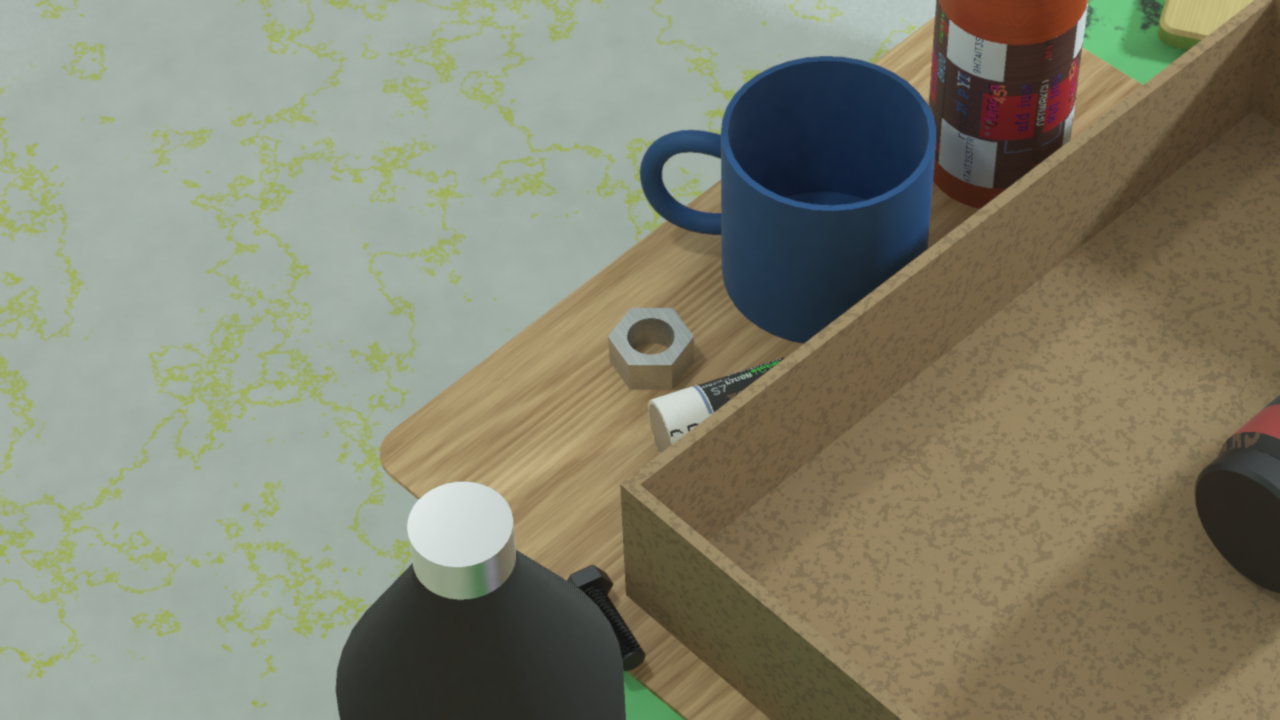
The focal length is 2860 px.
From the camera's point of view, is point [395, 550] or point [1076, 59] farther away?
point [395, 550]
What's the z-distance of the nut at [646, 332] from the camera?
4 feet
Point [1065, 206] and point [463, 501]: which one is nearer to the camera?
point [463, 501]
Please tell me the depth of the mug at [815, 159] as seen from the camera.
4 feet
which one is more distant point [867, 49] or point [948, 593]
point [867, 49]
